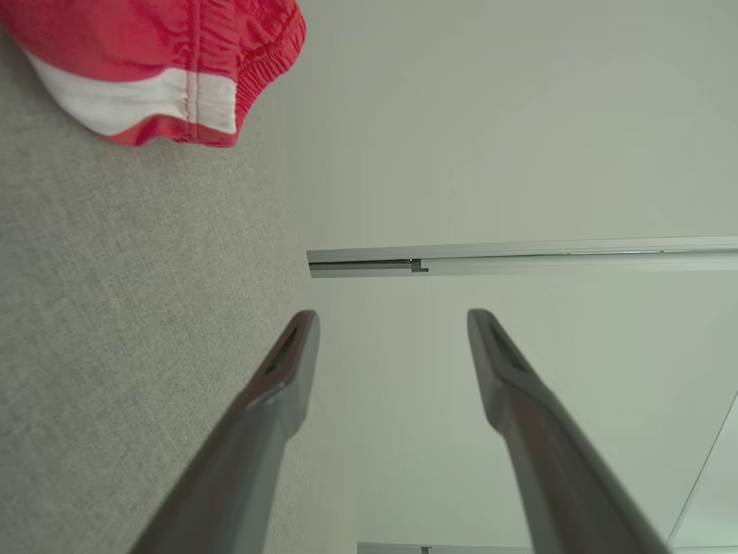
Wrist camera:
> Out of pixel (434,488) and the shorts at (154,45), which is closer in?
shorts at (154,45)
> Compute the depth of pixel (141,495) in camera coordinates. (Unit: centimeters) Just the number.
15.8
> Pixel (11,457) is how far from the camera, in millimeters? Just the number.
115
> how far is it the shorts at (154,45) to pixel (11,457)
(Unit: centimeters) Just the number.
13.5
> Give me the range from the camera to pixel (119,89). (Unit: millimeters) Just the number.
129
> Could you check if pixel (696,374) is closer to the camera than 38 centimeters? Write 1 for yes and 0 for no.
0
